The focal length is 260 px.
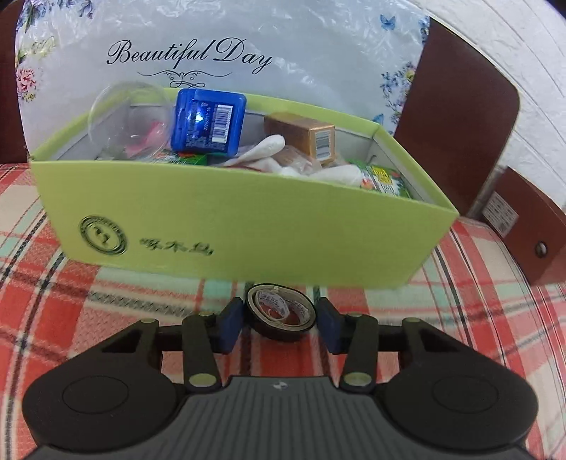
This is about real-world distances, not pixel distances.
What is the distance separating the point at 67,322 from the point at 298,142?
0.215 metres

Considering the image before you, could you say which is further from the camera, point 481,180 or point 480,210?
point 480,210

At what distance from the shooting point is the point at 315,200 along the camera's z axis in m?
0.133

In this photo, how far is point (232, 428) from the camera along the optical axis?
0.145ft

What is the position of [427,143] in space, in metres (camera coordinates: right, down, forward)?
(0.191, -0.124, 0.284)

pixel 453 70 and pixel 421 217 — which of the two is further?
pixel 453 70

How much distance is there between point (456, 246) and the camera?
28.0cm

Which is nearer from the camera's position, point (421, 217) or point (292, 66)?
point (421, 217)

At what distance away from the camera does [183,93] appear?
0.179m

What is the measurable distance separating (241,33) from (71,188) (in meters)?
0.203

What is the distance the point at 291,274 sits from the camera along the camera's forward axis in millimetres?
179

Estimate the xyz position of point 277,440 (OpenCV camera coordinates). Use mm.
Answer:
(0, 40, 41)

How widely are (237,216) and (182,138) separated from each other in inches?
4.17

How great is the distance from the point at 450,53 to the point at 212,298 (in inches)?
14.04

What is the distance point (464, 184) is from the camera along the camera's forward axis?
0.328 meters

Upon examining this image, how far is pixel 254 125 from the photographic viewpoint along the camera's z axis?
0.249 m

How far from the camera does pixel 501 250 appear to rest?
0.306 m

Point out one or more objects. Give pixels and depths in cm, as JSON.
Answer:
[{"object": "black tape roll", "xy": [281, 312], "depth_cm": 15.6}, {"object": "gold carton", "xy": [311, 136], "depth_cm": 18.5}, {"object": "green box", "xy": [247, 226], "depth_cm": 14.4}, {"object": "blue case", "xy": [209, 120], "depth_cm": 19.0}]
